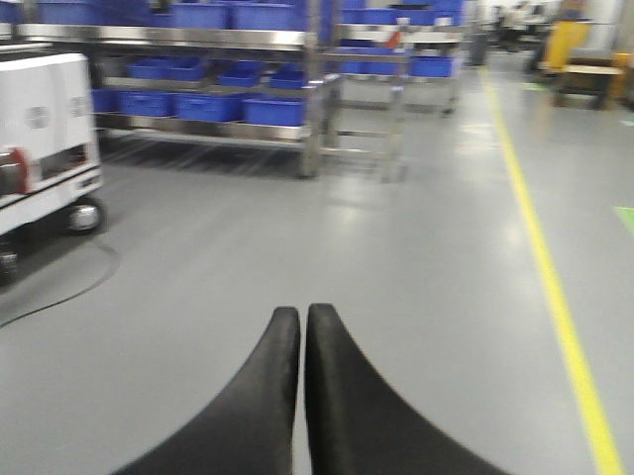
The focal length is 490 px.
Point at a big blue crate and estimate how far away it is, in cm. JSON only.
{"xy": [263, 111], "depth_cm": 303.7}
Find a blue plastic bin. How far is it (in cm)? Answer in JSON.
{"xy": [214, 19], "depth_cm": 302.0}
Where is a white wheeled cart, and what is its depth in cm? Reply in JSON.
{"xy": [50, 152], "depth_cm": 207.5}
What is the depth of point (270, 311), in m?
1.795
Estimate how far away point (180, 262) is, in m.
2.142
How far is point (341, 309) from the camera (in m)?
1.812
